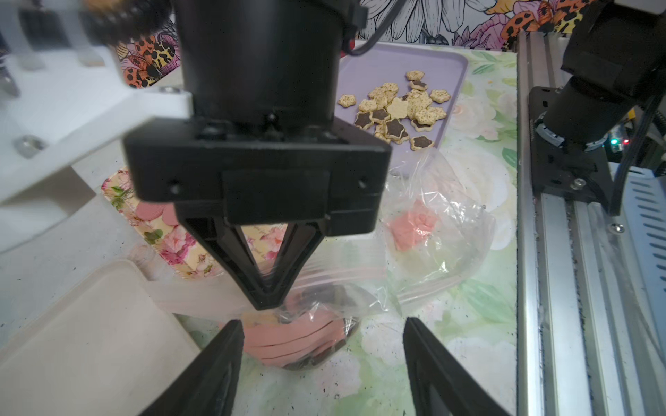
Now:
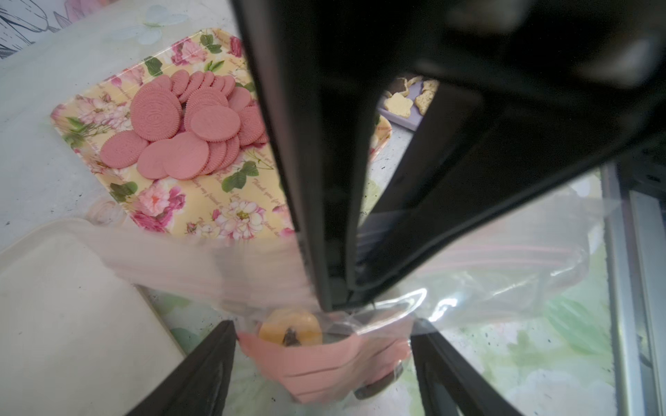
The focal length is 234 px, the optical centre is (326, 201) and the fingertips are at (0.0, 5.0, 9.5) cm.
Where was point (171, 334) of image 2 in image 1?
[190, 335]
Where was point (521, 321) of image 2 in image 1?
[446, 303]
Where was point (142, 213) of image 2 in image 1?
[167, 251]
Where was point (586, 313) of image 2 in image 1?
[497, 293]
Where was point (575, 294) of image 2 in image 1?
[489, 279]
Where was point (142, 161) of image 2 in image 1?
[165, 213]
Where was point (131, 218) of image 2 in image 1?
[159, 255]
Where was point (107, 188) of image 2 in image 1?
[142, 235]
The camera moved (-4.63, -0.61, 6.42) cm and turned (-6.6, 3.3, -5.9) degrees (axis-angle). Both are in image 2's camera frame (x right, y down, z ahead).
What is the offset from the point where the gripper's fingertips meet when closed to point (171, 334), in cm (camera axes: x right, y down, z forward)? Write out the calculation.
Same point in image 1: (190, 335)
Lens distortion: small, but non-square pixels can throw off triangulation
Estimated depth ≈ 15.5 cm
Right of the camera ≈ -10.3 cm
Down from the camera ≈ 8.3 cm
Offset = (right, down, depth) − fingertips = (-10.3, 8.3, 15.5) − (0.0, 5.0, 9.5) = (-10.3, 3.3, 6.0) cm
Would closing now pinch that exact spot? no
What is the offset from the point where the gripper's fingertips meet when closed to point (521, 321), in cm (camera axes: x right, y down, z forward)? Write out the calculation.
Same point in image 1: (446, 303)
Lens distortion: small
With the camera's turn undone = (446, 303) rotated by (6.6, -3.3, 5.9) degrees = (416, 280)
Parallax in x = 416 − 521 = -105 px
Pixels from centre = 416 − 326 = 90 px
Depth = (focal length × move right − pixels from centre × move ahead) / parallax = (234 × (-4.63) − 90 × 6.42) / (-105) = (-1083.42 − 577.8) / (-105) = -1661.22 / (-105) = 15.8 cm
Right of the camera ≈ 13.3 cm
Down from the camera ≈ 7.6 cm
Offset = (right, down, depth) − fingertips = (13.3, 7.6, 15.8) − (0.0, 5.0, 9.5) = (13.3, 2.6, 6.3) cm
Would closing now pinch that exact spot? no
